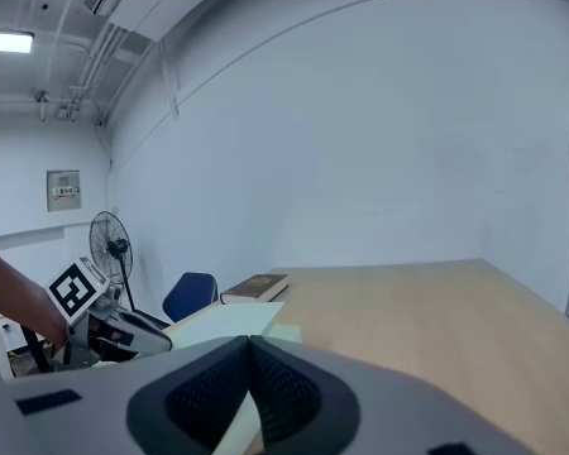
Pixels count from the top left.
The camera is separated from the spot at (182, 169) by 135.3 centimeters.
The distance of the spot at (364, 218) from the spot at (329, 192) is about 20.1 centimeters.
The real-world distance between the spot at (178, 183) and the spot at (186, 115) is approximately 55.8 centimeters.
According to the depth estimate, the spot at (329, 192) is 91.9 centimeters from the camera.
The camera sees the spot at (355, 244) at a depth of 88.5 centimeters.
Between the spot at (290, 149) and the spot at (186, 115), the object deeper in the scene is the spot at (186, 115).
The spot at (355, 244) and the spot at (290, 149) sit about 57.5 centimeters from each other.
